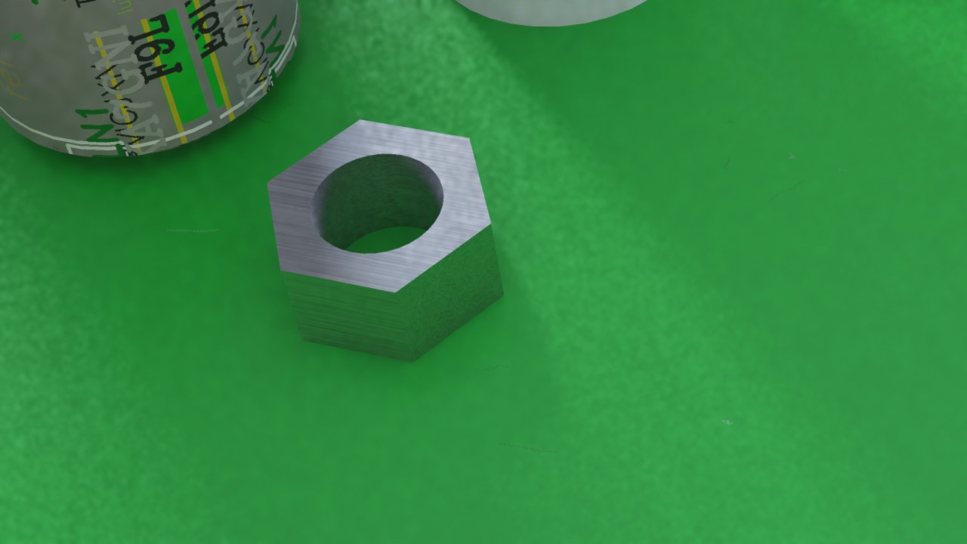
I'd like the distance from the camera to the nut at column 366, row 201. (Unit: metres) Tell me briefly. 0.384 meters, roughly.
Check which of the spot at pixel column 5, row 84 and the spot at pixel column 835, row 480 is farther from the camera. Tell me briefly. The spot at pixel column 5, row 84 is the farther one.
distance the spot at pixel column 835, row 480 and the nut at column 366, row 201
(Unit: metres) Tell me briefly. It comes to 0.105 meters.
